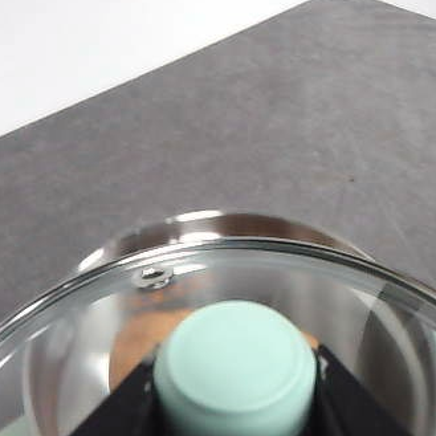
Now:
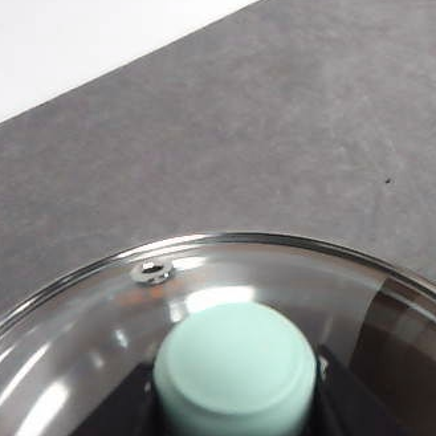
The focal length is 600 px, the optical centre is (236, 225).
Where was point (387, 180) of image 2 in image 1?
[351, 179]
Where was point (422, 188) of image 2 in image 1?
[379, 187]
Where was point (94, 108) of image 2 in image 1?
[107, 113]
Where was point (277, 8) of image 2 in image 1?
[268, 33]
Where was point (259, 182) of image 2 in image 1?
[244, 178]
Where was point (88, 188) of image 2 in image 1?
[101, 179]
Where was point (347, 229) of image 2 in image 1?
[315, 217]
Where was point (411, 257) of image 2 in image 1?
[365, 240]
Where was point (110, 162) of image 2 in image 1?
[120, 158]
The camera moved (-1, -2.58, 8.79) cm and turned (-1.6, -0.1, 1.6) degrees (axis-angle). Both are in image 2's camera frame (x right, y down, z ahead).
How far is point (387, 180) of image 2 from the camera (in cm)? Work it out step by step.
In image 1: (351, 179)
Lens distortion: small
Corrected for the turn = (351, 179) rotated by (1.6, 0.1, -1.6) degrees = (351, 159)
Parallax in x = 351 - 387 = -36 px
Pixels from centre = 351 - 236 = 115 px
Depth = (focal length × move right - pixels from centre × move ahead) / parallax = (600 × (-1) - 115 × 8.79) / (-36) = (-600 - 1010.85) / (-36) = -1610.85 / (-36) = 44.7 cm
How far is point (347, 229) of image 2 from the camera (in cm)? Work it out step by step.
In image 1: (315, 217)
Lens distortion: small
Corrected for the turn = (315, 217) rotated by (1.6, 0.1, -1.6) degrees = (316, 198)
Parallax in x = 316 - 347 = -31 px
Pixels from centre = 316 - 236 = 80 px
Depth = (focal length × move right - pixels from centre × move ahead) / parallax = (600 × (-1) - 80 × 8.79) / (-31) = (-600 - 703.2) / (-31) = -1303.2 / (-31) = 42.0 cm
